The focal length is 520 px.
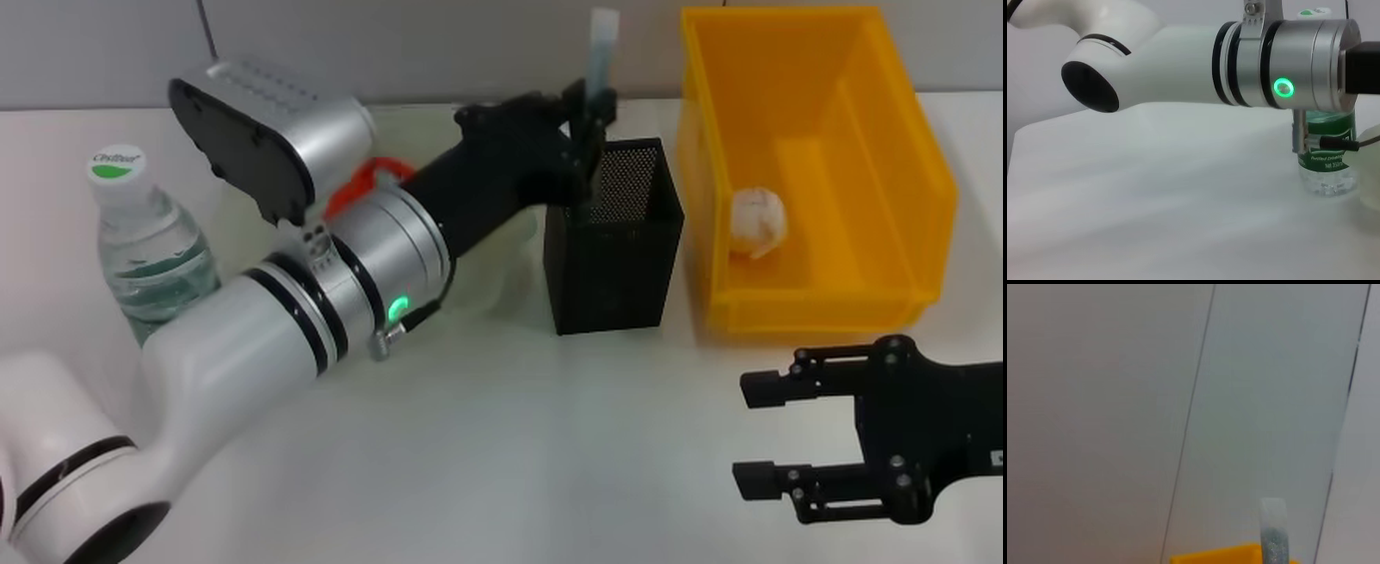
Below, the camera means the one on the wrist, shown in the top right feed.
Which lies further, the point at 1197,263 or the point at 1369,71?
the point at 1197,263

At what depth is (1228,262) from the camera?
45.2 centimetres

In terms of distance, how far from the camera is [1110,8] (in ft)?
1.340

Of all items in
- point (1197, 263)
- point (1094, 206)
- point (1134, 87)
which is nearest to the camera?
point (1134, 87)

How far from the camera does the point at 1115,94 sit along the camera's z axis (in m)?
0.404

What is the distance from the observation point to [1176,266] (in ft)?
1.515

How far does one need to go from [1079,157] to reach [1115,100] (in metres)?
0.319

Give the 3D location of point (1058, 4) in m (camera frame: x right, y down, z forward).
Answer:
(-0.105, -0.105, 0.413)

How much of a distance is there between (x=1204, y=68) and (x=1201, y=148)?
0.988 feet

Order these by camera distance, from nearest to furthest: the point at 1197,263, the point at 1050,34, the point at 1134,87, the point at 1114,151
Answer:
the point at 1134,87 < the point at 1197,263 < the point at 1114,151 < the point at 1050,34

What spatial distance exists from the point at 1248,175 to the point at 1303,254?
153 millimetres

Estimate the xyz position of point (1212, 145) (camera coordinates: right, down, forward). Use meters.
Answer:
(0.024, 0.007, 0.668)

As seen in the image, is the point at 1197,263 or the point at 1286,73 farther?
the point at 1197,263

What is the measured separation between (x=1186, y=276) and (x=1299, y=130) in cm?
15.5

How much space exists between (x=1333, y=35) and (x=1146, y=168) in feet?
1.181

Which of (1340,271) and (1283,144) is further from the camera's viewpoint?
(1283,144)

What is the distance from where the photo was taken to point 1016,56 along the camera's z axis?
0.826m

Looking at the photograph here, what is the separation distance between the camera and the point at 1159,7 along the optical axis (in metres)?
0.857

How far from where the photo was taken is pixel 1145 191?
592 mm

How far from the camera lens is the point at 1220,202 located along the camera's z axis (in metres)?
0.541

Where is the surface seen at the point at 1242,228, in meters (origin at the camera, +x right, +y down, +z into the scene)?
(0.046, 0.083, 0.492)

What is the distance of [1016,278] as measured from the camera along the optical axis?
1.625 ft

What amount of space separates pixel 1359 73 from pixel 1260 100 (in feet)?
0.232
